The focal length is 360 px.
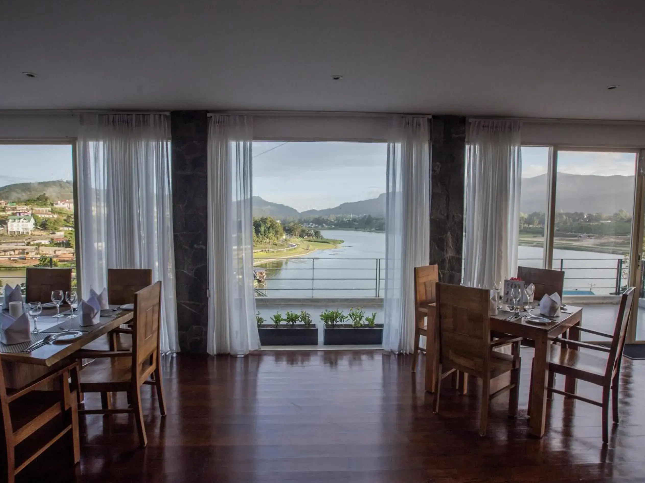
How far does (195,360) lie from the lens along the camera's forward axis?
3.63 m

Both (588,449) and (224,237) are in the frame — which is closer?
(588,449)

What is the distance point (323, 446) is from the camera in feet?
7.45

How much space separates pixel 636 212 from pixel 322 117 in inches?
147

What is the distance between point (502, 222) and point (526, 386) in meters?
1.68

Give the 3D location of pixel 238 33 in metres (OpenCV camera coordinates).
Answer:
(-0.49, -1.22, 2.10)

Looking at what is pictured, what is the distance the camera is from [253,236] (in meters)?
3.88

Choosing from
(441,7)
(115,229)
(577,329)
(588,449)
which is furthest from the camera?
(115,229)

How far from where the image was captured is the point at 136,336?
2.17m

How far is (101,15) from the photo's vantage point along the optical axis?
1.90m

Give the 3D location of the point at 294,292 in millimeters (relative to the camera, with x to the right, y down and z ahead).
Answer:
(-453, 822, 5778)

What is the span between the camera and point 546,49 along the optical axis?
2.32 meters

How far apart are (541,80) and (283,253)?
348 centimetres

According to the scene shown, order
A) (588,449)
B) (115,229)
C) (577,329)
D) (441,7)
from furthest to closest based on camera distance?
(115,229) > (577,329) > (588,449) > (441,7)

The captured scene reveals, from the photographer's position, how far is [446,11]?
1894 mm

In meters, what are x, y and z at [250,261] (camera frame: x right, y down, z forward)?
(-0.77, 0.21, 3.77)

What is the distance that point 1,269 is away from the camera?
3.87 meters

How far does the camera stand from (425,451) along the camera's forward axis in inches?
88.2

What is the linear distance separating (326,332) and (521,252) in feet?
8.02

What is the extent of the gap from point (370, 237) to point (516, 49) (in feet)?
9.44

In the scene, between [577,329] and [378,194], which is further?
[378,194]

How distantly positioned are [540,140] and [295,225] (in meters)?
3.10

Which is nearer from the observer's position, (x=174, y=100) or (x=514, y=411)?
(x=514, y=411)
